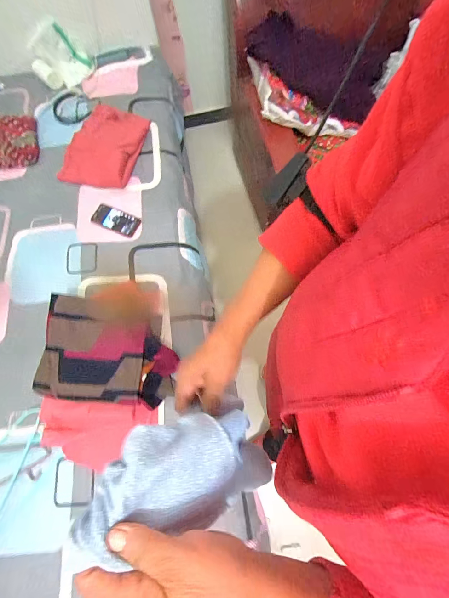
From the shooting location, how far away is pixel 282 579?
20.6 centimetres

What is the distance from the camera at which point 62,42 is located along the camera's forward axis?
1092mm

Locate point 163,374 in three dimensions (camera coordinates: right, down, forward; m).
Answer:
(-0.161, 0.199, 0.757)

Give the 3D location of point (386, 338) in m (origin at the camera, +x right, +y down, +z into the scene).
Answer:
(0.083, 0.020, 0.147)

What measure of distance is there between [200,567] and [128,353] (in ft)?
1.914

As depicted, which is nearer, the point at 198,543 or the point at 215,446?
the point at 198,543

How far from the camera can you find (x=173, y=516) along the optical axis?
22.7 centimetres

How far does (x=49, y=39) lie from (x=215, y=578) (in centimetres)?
157.2

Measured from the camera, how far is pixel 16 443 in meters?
0.743

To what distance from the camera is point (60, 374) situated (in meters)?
0.701

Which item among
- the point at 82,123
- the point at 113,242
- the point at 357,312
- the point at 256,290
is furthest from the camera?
the point at 82,123

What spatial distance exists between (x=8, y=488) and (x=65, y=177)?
1.002m

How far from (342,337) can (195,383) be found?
209 millimetres

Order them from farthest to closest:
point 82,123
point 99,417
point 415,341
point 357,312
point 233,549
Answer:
point 82,123, point 99,417, point 233,549, point 357,312, point 415,341

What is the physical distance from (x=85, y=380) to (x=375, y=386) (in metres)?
0.722

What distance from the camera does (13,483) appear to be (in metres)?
0.713

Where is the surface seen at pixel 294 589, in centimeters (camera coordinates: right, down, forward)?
(4.9, 20.4, 20.1)

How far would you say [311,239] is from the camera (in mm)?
325

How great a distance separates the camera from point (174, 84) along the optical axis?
142.9 centimetres

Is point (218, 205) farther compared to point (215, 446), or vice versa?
point (218, 205)

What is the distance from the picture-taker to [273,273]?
1.107 ft

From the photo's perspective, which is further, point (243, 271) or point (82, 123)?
point (243, 271)

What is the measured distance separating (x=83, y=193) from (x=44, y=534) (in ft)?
3.168
